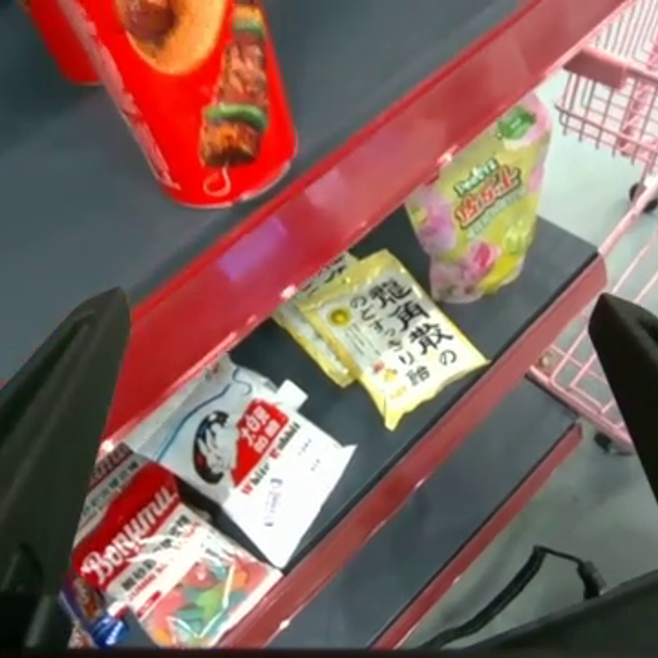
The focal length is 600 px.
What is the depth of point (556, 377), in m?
1.052
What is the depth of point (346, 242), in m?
0.277
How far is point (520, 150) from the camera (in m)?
0.599
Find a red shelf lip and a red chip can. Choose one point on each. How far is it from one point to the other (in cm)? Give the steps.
Red shelf lip: at (216, 300), depth ≈ 24.9 cm
Red chip can: at (180, 52), depth ≈ 19.4 cm
Offset across the image ≈ 7.7 cm
Depth offset = 24.9 - 19.4 = 5.5 cm
Straight-line distance = √(offset across the image² + depth offset²) = √(7.7² + 5.5²) = 9.5 cm
